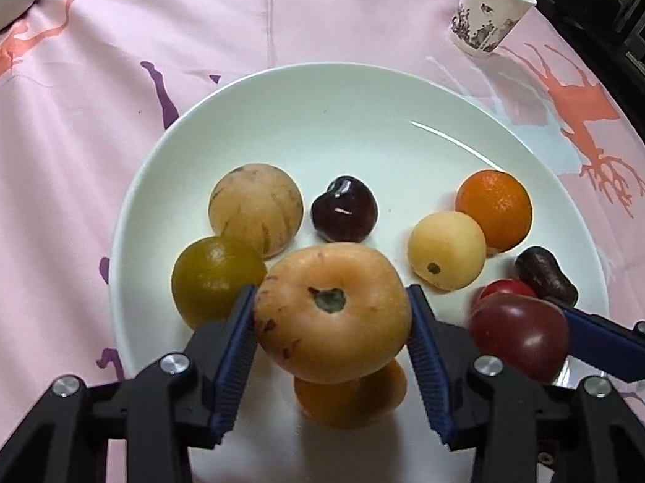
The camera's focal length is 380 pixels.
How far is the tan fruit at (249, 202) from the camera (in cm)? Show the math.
Real span ≈ 4.0 cm
Edge pixels: (216, 185), (298, 227)
Apparent span = √((298 − 216)² + (227 − 185)²) = 92 px
Depth = focal length × real span ÷ apparent span = 380 × 4.0 ÷ 92 = 16.5 cm
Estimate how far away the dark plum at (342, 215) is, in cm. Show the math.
Real span ≈ 3.2 cm
Edge pixels: (322, 237), (369, 189)
Apparent span = √((369 − 322)² + (237 − 189)²) = 67 px
Depth = focal length × real span ÷ apparent span = 380 × 3.2 ÷ 67 = 18.1 cm
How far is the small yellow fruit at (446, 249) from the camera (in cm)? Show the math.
Real span ≈ 3.7 cm
Edge pixels: (435, 286), (459, 212)
Apparent span = √((459 − 435)² + (286 − 212)²) = 78 px
Depth = focal length × real span ÷ apparent span = 380 × 3.7 ÷ 78 = 18.0 cm
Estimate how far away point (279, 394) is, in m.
0.14
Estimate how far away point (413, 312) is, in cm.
10.5
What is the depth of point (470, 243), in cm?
16.7
